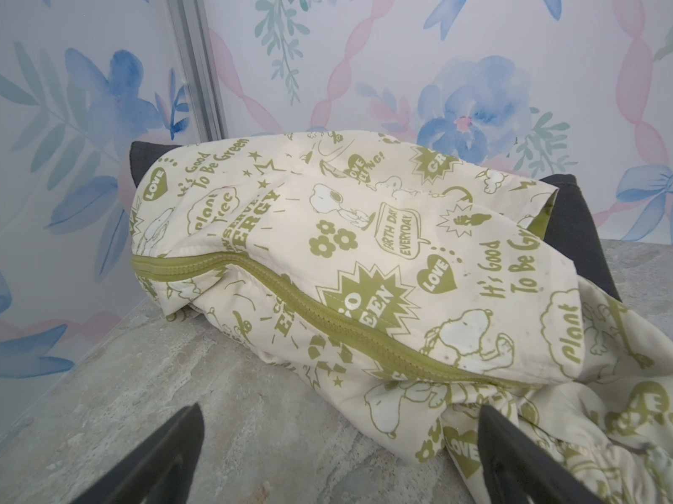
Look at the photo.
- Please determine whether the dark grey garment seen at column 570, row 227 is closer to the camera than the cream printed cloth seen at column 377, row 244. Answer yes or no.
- No.
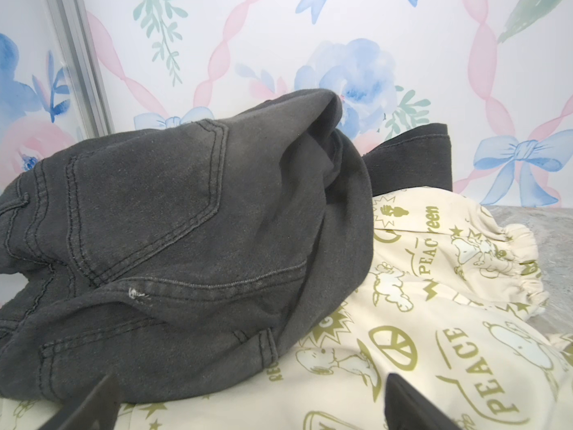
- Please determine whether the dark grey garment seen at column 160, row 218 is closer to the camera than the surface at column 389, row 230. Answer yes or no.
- Yes.
